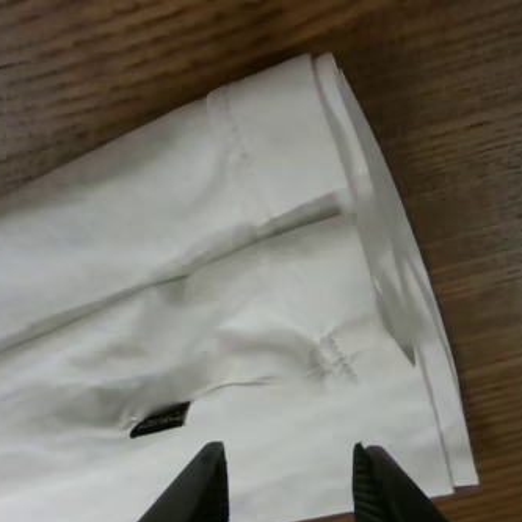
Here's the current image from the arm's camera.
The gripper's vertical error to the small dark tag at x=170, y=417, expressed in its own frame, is 4.7 centimetres down.
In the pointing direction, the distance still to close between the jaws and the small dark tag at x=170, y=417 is 7.0 centimetres.
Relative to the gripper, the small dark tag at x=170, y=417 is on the left.
